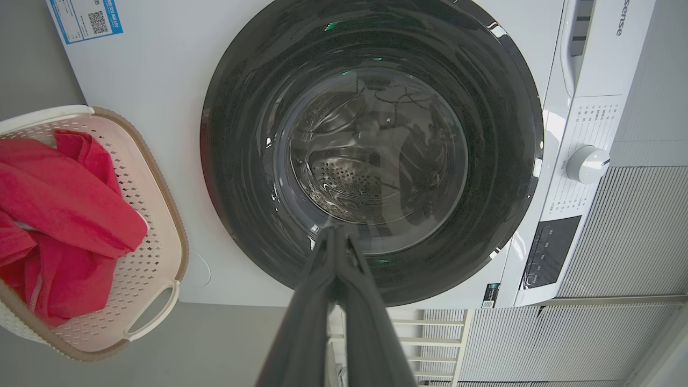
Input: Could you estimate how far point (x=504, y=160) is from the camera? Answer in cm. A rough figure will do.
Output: Depth: 33 centimeters.
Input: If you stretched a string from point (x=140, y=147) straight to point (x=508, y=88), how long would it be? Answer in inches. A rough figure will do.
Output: Around 18 inches.
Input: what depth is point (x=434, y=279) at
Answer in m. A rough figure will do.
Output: I'd estimate 0.39 meters.
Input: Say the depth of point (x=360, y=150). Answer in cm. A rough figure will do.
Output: 38 centimeters, roughly.
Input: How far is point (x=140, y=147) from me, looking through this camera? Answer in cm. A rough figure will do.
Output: I'd estimate 34 centimeters.
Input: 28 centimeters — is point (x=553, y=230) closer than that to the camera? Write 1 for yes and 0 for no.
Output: 0
